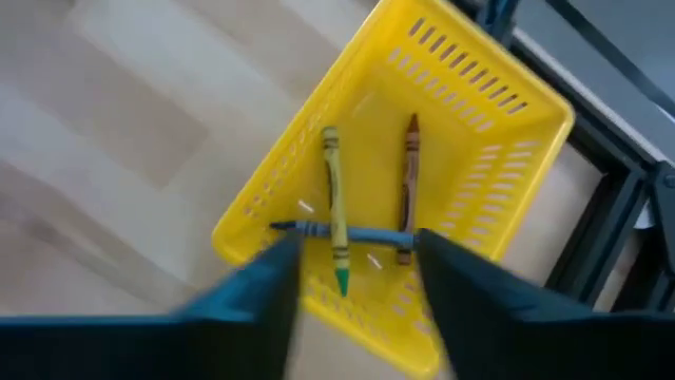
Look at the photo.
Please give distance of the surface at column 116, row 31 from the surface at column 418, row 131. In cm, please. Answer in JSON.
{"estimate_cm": 17.8}
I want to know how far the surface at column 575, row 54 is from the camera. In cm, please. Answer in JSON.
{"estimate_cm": 25.5}
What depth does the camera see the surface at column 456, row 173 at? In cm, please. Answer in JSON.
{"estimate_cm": 21.6}
